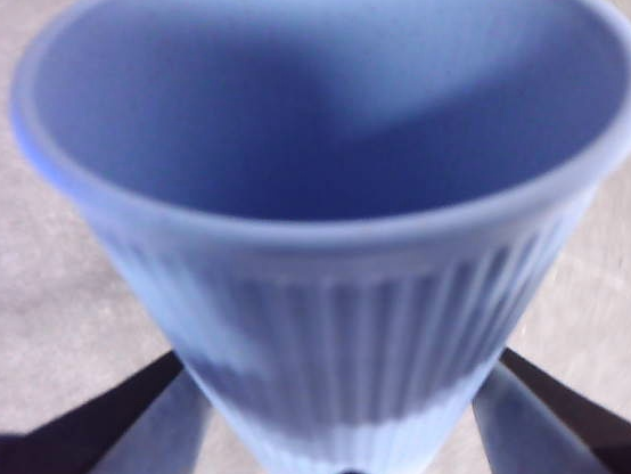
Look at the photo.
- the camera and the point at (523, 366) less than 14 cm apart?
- Yes
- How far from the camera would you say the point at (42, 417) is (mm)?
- 208 mm
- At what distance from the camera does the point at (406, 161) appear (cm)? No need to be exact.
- 12 cm
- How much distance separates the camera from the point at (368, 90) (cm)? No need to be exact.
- 12 cm
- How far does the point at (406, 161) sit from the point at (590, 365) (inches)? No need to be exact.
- 19 in
